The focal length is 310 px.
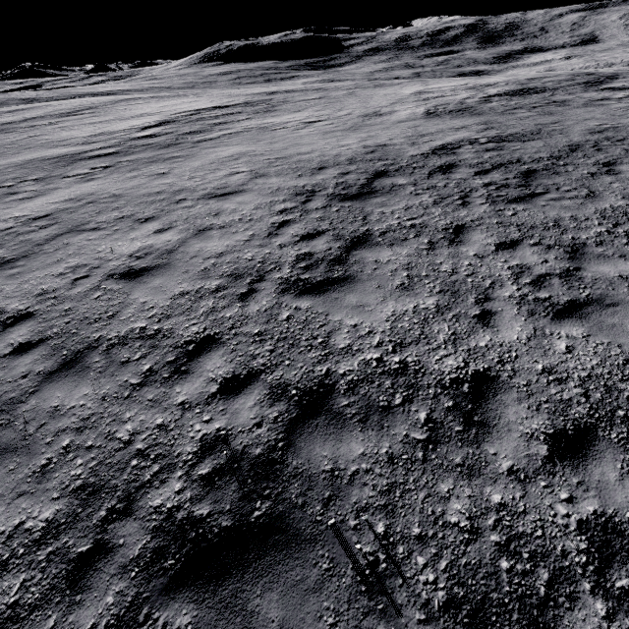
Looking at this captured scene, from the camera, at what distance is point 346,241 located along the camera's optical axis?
23.1 feet

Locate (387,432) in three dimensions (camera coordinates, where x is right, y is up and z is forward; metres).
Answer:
(0.89, -1.43, 3.81)

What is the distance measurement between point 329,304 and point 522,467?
11.3 feet

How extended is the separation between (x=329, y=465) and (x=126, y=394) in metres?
3.15

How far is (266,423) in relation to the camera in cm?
405

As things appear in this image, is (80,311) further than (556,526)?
Yes

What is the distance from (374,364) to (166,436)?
294 centimetres

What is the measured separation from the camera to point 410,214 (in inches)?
302

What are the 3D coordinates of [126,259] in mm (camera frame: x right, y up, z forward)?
(-4446, 1289, 7430)

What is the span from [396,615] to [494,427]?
7.06 ft

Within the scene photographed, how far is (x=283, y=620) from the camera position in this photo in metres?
2.79

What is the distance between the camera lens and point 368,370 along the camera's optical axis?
4.43 metres

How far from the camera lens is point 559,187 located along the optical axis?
317 inches

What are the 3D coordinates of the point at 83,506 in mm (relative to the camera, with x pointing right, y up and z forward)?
(-2645, -2196, 3594)

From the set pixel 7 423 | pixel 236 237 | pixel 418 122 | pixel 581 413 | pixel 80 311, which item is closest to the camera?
pixel 581 413

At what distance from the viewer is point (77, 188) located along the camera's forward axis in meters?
12.1

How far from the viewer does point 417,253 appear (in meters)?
6.43

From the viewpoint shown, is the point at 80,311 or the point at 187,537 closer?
the point at 187,537

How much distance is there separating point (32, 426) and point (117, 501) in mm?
1982

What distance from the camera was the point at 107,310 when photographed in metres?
6.06

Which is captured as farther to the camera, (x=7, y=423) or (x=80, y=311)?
(x=80, y=311)

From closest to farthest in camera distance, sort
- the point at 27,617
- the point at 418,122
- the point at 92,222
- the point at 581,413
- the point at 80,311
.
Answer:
the point at 27,617, the point at 581,413, the point at 80,311, the point at 92,222, the point at 418,122

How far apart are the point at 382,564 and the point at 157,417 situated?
127 inches
